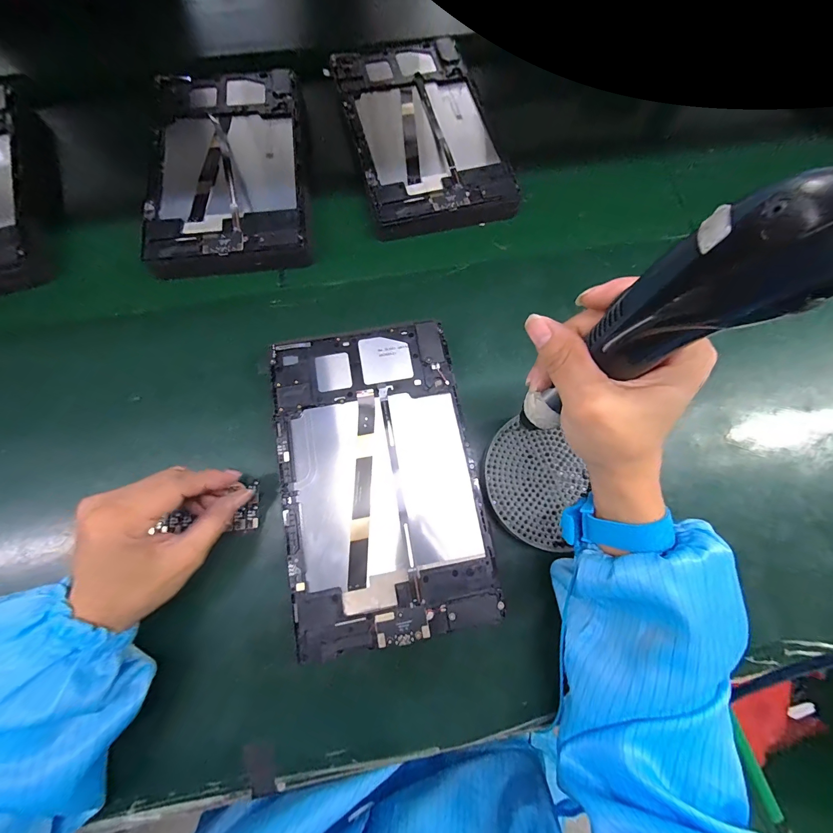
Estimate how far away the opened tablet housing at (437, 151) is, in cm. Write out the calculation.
Edge pixels: (400, 44), (452, 229)
Actual span: about 20.5 cm
Apparent span = sqrt((452 - 400)^2 + (229 - 44)^2) = 192 px
Focal length: about 360 px
Distance from the camera = focal length * actual span / apparent span = 360 * 20.5 / 192 = 38.4 cm
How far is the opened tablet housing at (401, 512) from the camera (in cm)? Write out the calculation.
Edge pixels: (354, 332), (403, 646)
Actual span: about 25.4 cm
Apparent span = sqrt((403 - 354)^2 + (646 - 332)^2) = 318 px
Distance from the camera = focal length * actual span / apparent span = 360 * 25.4 / 318 = 28.8 cm
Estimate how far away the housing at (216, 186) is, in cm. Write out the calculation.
Edge pixels: (226, 73), (226, 273)
Actual span: about 20.1 cm
Apparent span = 273 - 73 = 200 px
Distance from the camera = focal length * actual span / apparent span = 360 * 20.1 / 200 = 36.2 cm
